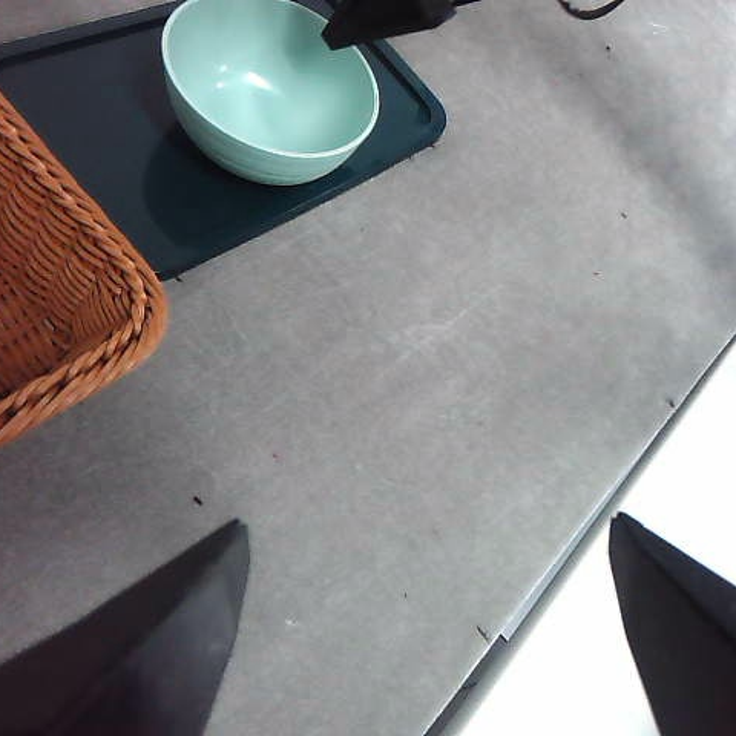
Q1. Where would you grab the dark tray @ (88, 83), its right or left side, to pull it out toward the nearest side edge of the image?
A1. Left.

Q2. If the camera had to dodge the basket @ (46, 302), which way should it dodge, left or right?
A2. Right.

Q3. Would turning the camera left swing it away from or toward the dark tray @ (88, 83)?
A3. Toward.

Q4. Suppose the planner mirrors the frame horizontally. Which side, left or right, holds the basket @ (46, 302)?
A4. Right.

